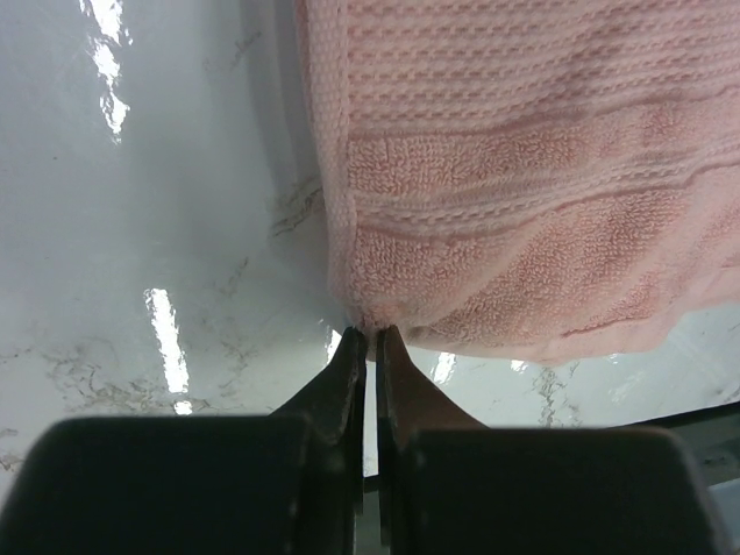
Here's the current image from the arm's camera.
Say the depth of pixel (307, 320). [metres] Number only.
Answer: 0.141
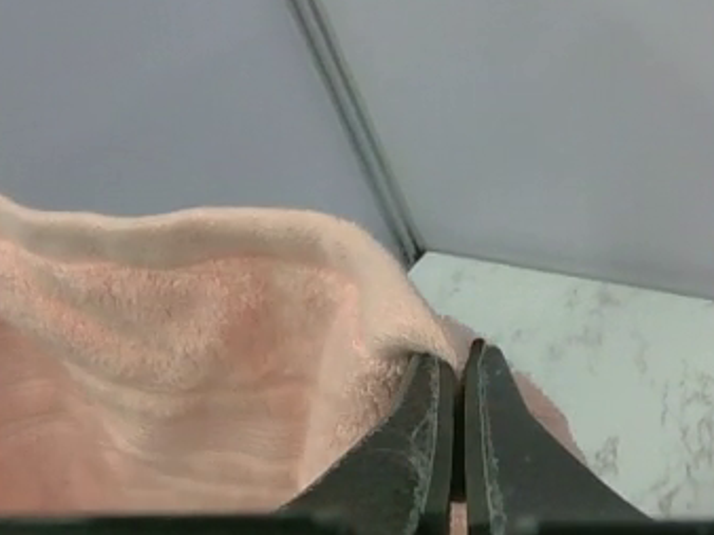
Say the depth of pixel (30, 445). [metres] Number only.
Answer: 0.301
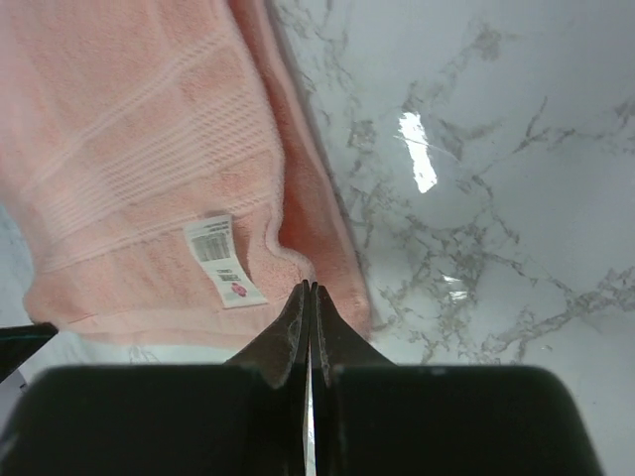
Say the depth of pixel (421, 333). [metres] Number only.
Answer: 0.161
